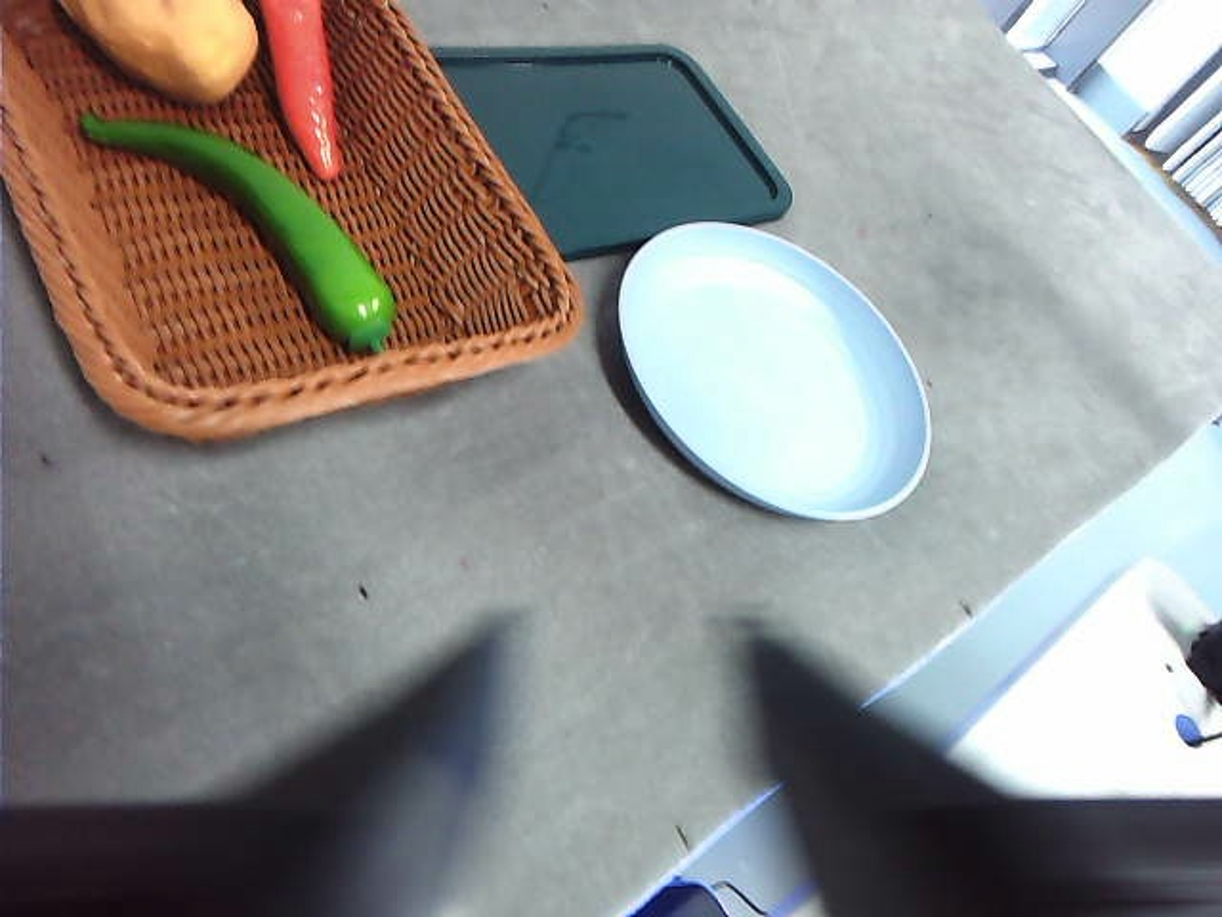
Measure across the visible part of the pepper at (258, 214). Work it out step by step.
Real size ≈ 14.5 cm
Edge pixels: (144, 121), (392, 324)
Size in pixels = √((392 − 144)² + (324 − 121)²) = 320 px
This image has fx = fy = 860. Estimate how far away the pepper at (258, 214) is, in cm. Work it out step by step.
Depth = focal length × real size ÷ size in pixels = 860 × 14.5 ÷ 320 = 39.0 cm
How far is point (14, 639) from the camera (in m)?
0.284
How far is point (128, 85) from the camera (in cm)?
40.0
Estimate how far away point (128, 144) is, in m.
0.380
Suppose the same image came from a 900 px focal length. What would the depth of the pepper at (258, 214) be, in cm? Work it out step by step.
Depth = focal length × real size ÷ size in pixels = 900 × 14.5 ÷ 320 = 40.8 cm
